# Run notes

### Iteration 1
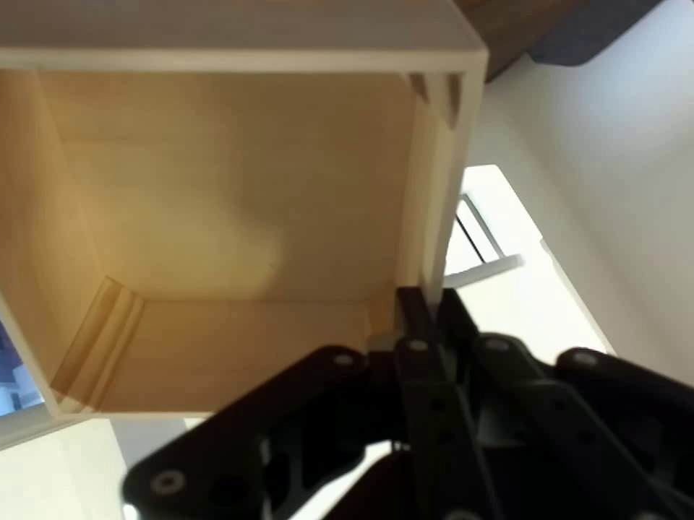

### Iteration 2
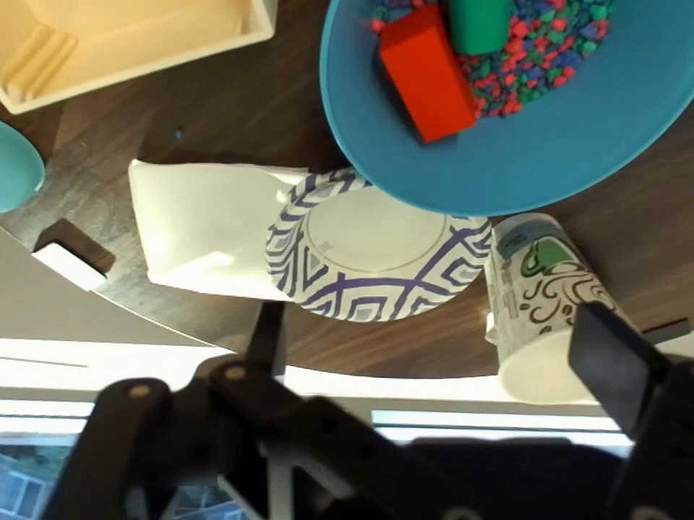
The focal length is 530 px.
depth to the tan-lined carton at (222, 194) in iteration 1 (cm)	20.8
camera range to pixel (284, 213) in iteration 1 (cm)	21.5
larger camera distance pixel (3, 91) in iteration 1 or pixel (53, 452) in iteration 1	pixel (53, 452) in iteration 1
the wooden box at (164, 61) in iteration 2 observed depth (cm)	24.4
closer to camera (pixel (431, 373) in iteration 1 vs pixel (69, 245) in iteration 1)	pixel (431, 373) in iteration 1
